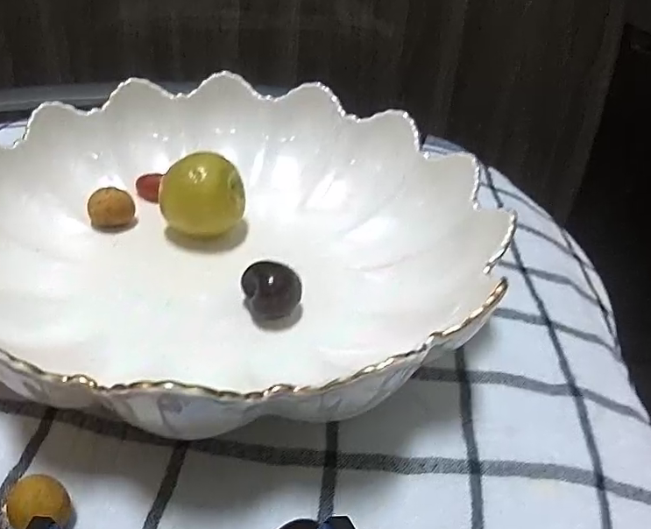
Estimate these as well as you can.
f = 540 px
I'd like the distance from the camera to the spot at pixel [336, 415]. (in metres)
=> 0.180 metres, roughly.
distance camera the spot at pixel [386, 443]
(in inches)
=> Its depth is about 8.3 inches.
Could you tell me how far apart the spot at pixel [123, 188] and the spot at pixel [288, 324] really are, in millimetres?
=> I'd say 155 millimetres.
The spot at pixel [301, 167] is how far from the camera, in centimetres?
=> About 35.2 centimetres from the camera.
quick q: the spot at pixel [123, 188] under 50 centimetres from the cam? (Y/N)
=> Y
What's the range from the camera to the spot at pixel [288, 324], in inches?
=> Maybe 10.0 inches.
